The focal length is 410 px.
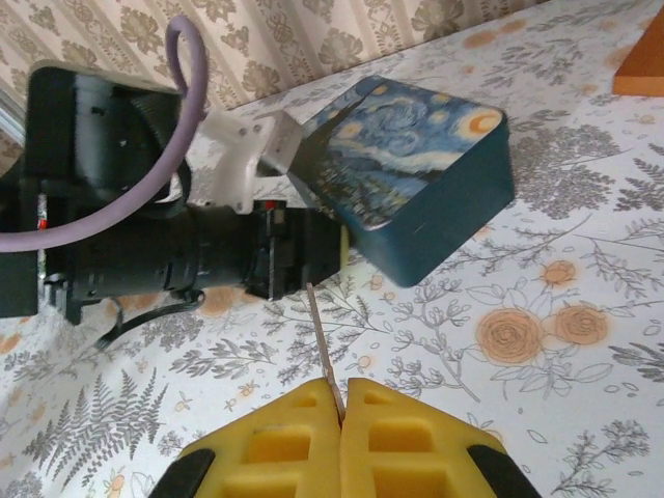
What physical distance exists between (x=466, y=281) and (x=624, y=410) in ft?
0.386

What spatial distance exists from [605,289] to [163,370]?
13.79 inches

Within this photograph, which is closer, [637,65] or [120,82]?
[120,82]

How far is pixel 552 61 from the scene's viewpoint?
1.358 ft

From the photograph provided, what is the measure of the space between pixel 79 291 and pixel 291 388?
0.510 ft

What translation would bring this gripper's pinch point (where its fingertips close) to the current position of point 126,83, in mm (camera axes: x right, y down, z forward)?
(-98, -112, 92)

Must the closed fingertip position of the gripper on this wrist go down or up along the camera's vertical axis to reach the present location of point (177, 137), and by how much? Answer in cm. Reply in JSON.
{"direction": "up", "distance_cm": 8.2}

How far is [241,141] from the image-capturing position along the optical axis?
11.33 inches

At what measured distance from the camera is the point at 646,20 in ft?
1.291

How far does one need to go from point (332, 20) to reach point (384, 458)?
0.611 metres

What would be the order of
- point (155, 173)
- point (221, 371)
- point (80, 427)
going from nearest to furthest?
point (155, 173) < point (221, 371) < point (80, 427)

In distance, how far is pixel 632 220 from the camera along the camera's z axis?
270mm

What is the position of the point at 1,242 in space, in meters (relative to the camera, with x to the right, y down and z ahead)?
(-0.131, -0.003, 0.157)

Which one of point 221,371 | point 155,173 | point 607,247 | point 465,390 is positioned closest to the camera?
point 155,173

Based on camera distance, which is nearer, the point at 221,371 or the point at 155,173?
the point at 155,173

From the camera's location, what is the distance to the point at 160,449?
0.308 m

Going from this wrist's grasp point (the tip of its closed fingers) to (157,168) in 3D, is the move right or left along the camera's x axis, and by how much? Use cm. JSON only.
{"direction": "left", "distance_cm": 7.6}

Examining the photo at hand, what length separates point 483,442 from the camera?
65 mm

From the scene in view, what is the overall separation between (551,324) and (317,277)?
0.156 metres

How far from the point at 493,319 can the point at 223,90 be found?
1.936ft

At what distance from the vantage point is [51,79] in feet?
0.585

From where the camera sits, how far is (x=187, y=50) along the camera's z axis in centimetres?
62.7

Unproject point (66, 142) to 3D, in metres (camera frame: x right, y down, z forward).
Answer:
(-0.126, -0.050, 0.189)

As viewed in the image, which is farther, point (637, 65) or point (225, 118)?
point (637, 65)

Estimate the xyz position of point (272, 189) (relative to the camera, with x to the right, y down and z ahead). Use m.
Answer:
(-0.073, -0.069, 0.475)

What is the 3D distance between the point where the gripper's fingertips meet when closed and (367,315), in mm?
217

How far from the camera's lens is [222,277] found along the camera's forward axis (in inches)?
10.33
